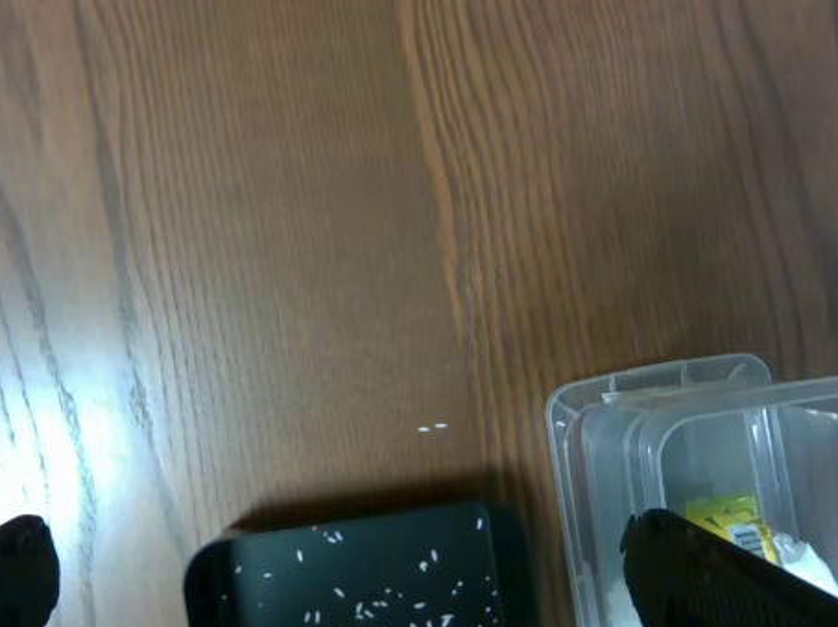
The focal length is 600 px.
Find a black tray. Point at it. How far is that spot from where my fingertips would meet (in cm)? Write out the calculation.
Where the fingertips would meet: at (330, 545), depth ~ 9.5 cm
Black tray: at (366, 554), depth ~ 36.0 cm
Ahead = object depth - fingertip depth = 36.0 - 9.5 = 26.5 cm
Right of the fingertips ~ 1.9 cm
Down from the fingertips ~ 9.9 cm
Total distance = sqrt(ahead**2 + right**2 + down**2) = sqrt(26.5**2 + 1.9**2 + 9.9**2) = 28.4 cm
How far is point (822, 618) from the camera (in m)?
0.060
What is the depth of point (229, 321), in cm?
36.0
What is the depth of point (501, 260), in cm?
36.8
